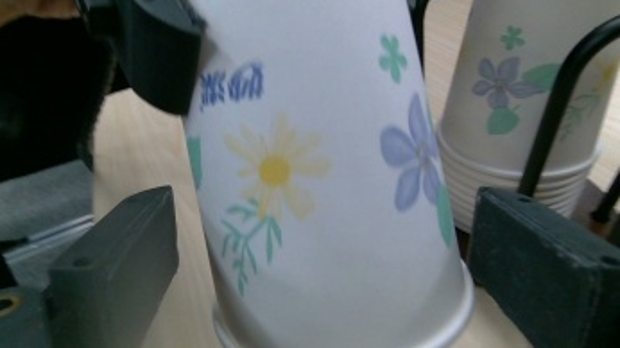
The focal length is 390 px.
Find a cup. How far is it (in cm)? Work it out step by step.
Position in the image: (344, 284)
Opposite edges: (198, 188), (435, 152)
Span in the image = sqrt((435 - 198)^2 + (188 - 152)^2) = 240 px
Real span ≈ 5.2 cm
Depth = focal length * real span / span in the image = 390 * 5.2 / 240 = 8.4 cm
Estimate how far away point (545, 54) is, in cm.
14.1
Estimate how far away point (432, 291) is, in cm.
8.2
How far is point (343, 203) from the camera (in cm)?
7.5
